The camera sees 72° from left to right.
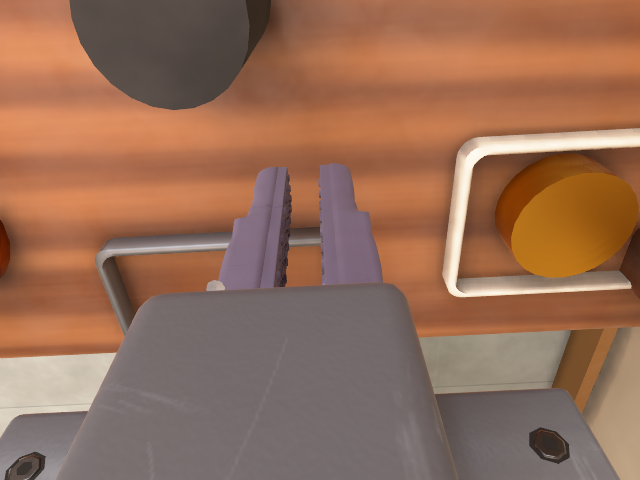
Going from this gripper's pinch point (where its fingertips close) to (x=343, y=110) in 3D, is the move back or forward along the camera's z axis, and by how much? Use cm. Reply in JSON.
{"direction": "forward", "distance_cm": 7.9}

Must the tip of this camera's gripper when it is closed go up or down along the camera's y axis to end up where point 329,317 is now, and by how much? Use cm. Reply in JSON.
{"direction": "down", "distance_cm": 2.9}

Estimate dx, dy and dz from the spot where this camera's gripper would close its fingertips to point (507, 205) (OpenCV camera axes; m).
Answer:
(0.119, 0.000, 0.100)

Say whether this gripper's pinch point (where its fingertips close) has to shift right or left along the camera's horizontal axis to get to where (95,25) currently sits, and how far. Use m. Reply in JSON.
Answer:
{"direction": "left", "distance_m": 0.066}

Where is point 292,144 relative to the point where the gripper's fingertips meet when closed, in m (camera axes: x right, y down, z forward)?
(-0.010, -0.035, 0.089)

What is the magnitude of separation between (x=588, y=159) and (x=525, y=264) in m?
0.071

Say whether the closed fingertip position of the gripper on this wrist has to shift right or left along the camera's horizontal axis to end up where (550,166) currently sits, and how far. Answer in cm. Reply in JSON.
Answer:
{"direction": "right", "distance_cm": 13.9}

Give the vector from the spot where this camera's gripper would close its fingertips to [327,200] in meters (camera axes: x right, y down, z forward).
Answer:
(0.008, 0.008, -0.029)

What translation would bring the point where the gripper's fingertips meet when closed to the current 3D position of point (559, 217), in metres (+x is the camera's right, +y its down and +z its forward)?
(0.144, 0.008, 0.087)

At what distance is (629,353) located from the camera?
126.1cm

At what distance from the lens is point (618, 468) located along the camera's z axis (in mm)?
1338

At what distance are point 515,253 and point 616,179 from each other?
2.58 inches

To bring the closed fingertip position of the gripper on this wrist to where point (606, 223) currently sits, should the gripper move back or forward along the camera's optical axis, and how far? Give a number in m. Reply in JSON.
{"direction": "forward", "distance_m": 0.089}

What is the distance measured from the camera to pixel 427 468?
0.032m

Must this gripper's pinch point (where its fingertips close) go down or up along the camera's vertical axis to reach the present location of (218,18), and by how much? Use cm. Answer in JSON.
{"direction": "up", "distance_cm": 5.0}

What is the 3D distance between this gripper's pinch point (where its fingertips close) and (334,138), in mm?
97

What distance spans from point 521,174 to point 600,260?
73 millimetres

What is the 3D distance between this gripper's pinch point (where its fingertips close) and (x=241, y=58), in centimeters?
4.9

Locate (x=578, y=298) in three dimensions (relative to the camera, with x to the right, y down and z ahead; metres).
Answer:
(0.190, 0.043, 0.324)

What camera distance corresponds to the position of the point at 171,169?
0.264 meters
